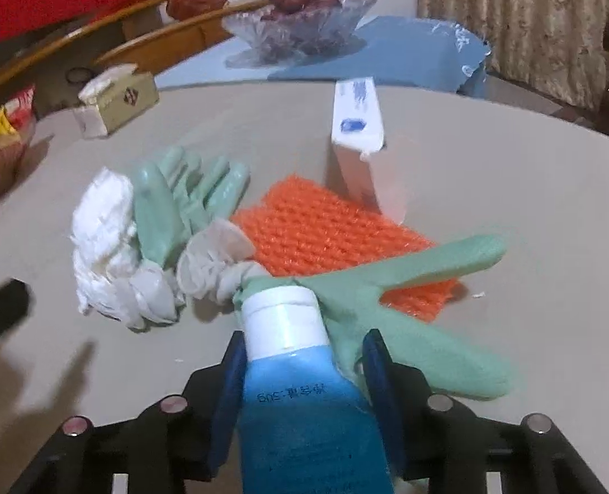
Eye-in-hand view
Along the viewing direction, how far away is pixel (308, 91)? In centimetres, please. Leave out the unit. 39.2
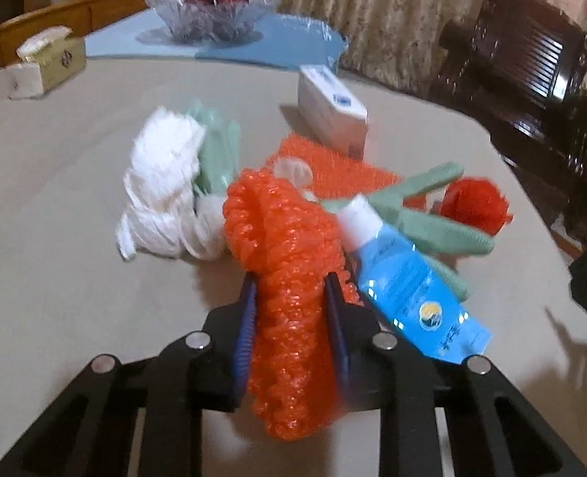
Along the viewing direction, how far away is pixel (387, 128)? In centimetres, please. Leave out the unit. 34.9
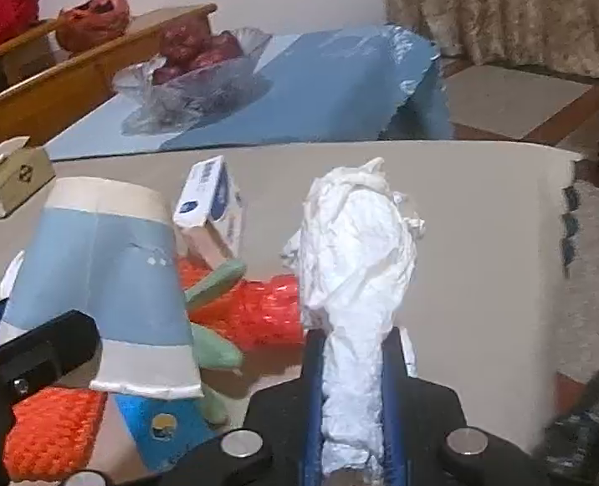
Along the viewing direction, how far away is pixel (38, 248)? In centimetres, please. Leave out the unit. 16.4
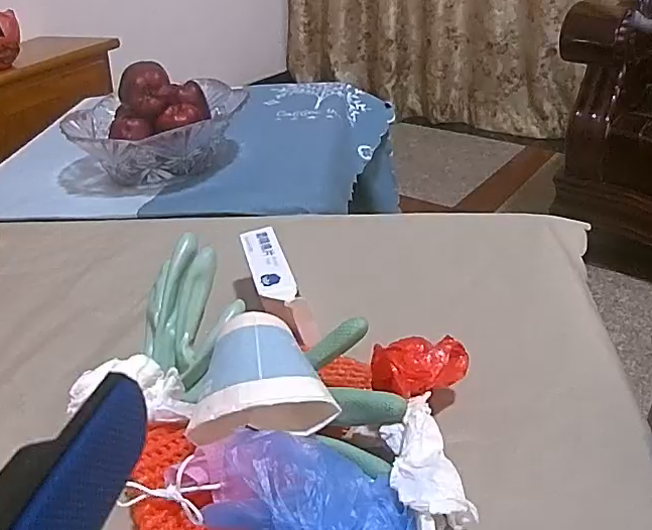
Along the viewing direction, how far away is pixel (52, 366)? In centimetres, please. Leave out the unit. 49.0
